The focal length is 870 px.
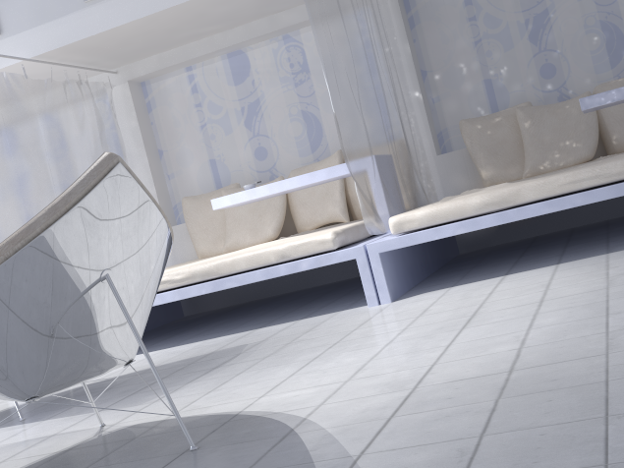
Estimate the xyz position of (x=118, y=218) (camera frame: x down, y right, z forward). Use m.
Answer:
(-0.04, -0.48, 2.18)

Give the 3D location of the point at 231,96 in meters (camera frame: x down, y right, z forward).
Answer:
(-1.06, -0.62, 6.73)

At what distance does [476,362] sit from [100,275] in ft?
3.28

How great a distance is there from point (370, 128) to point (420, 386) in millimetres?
2861

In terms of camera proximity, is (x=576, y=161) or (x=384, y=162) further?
(x=576, y=161)

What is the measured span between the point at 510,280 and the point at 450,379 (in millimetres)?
1752

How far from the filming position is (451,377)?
2203mm

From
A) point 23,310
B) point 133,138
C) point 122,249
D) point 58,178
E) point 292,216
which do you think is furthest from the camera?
point 133,138

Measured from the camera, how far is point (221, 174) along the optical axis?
6.82 meters

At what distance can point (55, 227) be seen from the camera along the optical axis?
6.69 feet

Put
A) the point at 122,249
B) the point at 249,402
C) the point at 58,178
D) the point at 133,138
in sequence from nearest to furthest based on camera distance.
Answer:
the point at 122,249
the point at 249,402
the point at 58,178
the point at 133,138

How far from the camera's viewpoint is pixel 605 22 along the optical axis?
581cm

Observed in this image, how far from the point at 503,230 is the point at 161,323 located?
8.43 feet

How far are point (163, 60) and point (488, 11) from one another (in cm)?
245

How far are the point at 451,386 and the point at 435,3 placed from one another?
4.57 meters

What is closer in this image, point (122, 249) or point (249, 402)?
point (122, 249)

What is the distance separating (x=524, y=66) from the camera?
6.01 meters

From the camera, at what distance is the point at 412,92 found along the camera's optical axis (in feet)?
19.9

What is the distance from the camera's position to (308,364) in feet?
9.77

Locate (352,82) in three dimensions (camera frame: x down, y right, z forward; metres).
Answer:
(-0.82, 0.22, 4.69)

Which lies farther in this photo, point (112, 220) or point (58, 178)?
point (58, 178)

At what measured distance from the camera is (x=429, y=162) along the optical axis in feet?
19.9

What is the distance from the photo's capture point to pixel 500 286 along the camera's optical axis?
3.73 m
